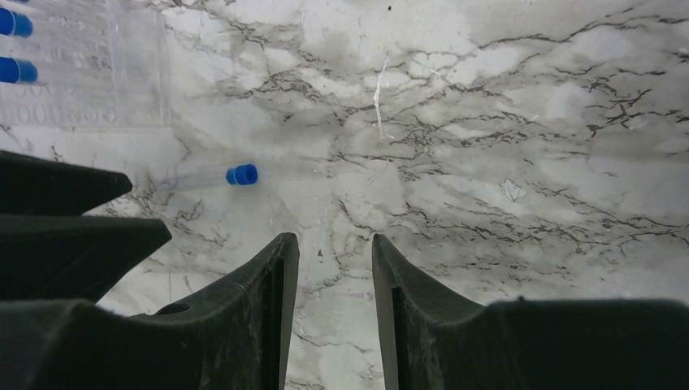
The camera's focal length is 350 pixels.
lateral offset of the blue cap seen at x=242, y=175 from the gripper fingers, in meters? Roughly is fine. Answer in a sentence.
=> With respect to the gripper tips, the lateral displacement of the blue cap seen at x=242, y=175 is 0.06 meters left.
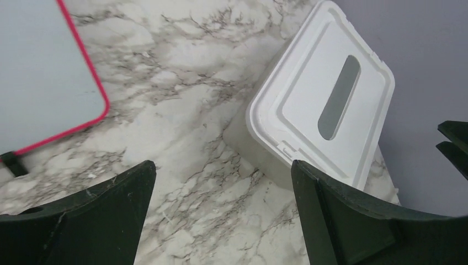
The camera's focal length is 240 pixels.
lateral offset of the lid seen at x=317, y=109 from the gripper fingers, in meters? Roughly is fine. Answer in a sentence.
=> With respect to the gripper tips, the lateral displacement of the lid seen at x=317, y=109 is 0.12 meters right.
